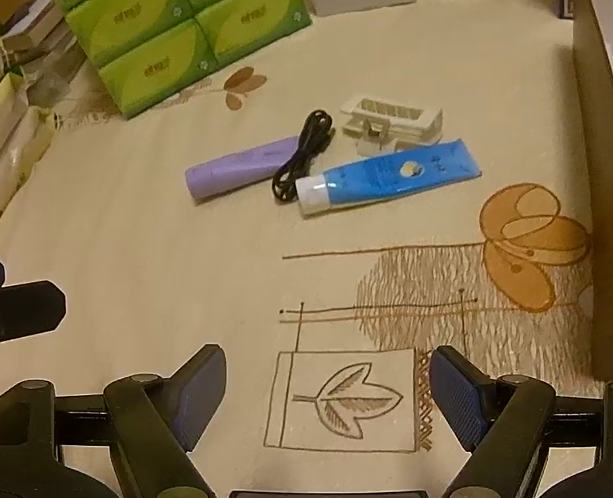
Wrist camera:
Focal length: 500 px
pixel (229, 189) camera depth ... 43.0 centimeters
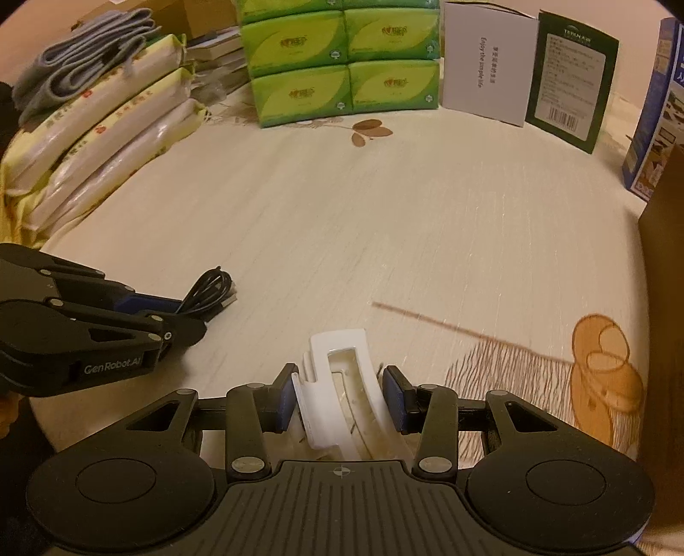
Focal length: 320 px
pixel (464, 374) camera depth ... 17.5 centimeters
